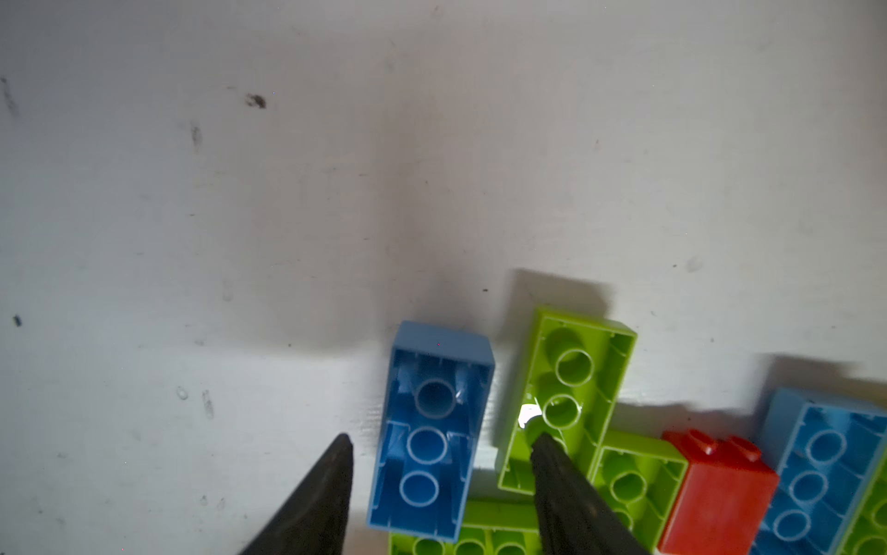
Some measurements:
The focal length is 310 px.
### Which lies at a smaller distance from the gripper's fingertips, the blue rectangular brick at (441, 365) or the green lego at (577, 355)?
The blue rectangular brick

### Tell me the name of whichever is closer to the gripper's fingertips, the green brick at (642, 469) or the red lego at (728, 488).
The green brick

